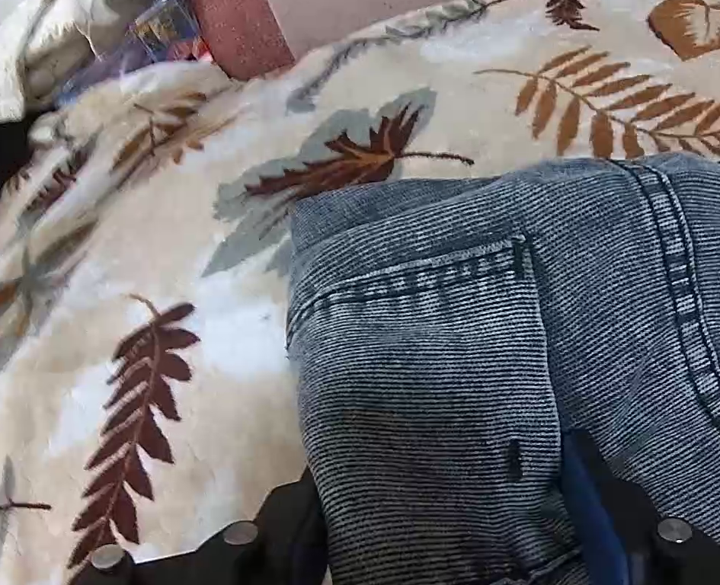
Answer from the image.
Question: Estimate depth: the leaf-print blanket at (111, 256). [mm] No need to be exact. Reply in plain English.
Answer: The leaf-print blanket at (111, 256) is at a depth of 293 millimeters.

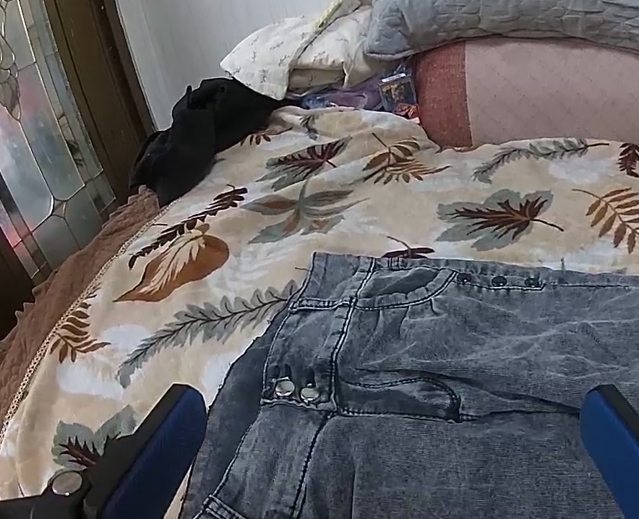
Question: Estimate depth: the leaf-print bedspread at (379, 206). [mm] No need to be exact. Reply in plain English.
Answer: The leaf-print bedspread at (379, 206) is at a depth of 584 millimeters.

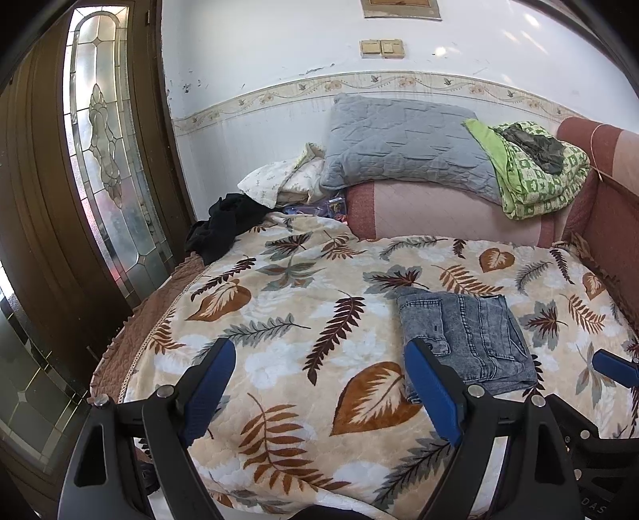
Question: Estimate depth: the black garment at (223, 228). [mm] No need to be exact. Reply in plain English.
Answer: The black garment at (223, 228) is at a depth of 765 millimeters.

